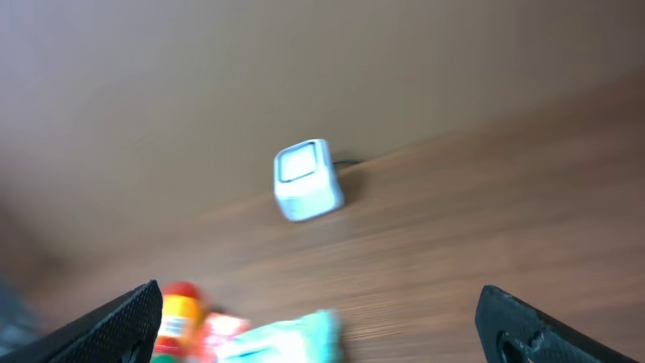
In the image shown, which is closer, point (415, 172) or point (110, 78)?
point (415, 172)

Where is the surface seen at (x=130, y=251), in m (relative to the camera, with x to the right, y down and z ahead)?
(-0.435, 0.164, 0.748)

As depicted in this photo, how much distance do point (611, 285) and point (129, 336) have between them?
1.061 feet

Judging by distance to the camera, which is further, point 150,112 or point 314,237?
point 150,112

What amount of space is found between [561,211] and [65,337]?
0.400 m

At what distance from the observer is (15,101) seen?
687 millimetres

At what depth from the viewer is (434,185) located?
18.45 inches

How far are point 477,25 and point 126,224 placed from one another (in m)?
0.867

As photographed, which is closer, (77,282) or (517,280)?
(517,280)

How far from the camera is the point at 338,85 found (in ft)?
1.880

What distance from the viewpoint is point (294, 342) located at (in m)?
0.287

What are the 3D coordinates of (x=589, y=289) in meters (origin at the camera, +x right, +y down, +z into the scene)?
(0.211, 0.086, 0.253)

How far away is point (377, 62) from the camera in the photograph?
545 millimetres

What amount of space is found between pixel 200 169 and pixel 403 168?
42.8 centimetres

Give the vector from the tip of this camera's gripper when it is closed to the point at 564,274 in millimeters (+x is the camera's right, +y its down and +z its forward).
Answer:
(206, 44, 177)

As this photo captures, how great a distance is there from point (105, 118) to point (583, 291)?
0.806 meters

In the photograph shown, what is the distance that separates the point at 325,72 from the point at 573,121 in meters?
0.380

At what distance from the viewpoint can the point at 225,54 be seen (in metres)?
0.575

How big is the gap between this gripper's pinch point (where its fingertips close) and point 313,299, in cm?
29.3

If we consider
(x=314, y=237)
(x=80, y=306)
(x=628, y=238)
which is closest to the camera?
(x=628, y=238)

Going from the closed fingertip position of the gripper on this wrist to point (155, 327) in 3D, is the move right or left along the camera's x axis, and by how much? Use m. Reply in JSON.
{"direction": "left", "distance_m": 0.046}

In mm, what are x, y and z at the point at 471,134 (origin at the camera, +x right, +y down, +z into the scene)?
(255, -77, 548)

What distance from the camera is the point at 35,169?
773 millimetres

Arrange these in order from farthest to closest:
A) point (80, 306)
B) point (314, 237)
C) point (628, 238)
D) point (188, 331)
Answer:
point (80, 306)
point (314, 237)
point (188, 331)
point (628, 238)

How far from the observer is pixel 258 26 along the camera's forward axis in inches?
21.43

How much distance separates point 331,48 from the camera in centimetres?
54.5

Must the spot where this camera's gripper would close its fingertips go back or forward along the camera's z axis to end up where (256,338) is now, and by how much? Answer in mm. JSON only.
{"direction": "forward", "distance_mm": 209}
